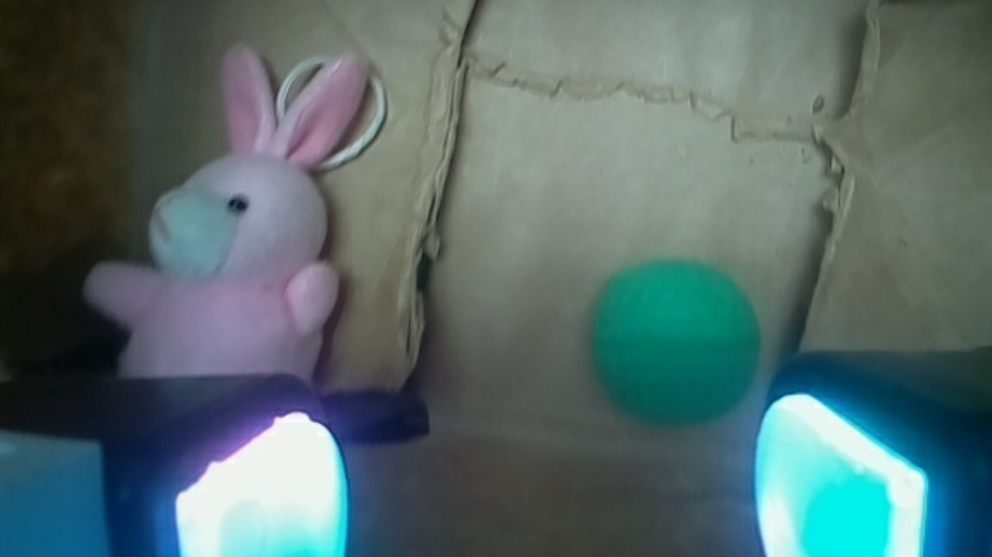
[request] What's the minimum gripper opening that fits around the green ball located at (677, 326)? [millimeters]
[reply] 36 millimetres
